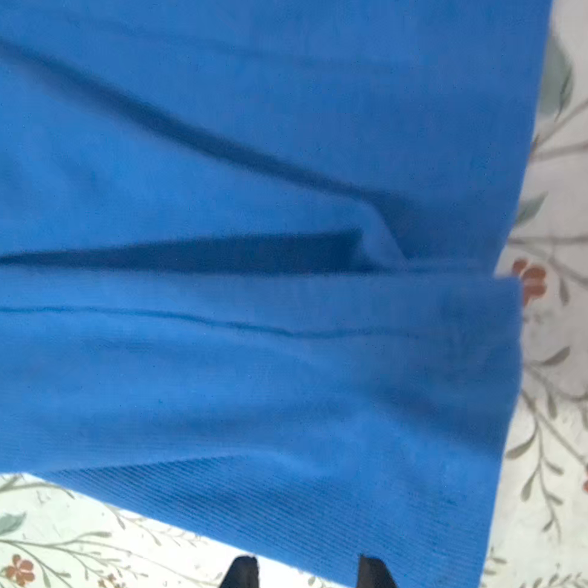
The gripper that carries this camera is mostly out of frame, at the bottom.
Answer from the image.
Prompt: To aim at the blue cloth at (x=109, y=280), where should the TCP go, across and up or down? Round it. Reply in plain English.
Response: To line the gripper up with the blue cloth at (x=109, y=280), it should move 7 centimeters left and 4 centimeters up.

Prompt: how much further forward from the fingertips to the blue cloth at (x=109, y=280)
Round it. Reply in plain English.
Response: Along the tool axis, the blue cloth at (x=109, y=280) sits beyond the tool tip by 8 centimeters.

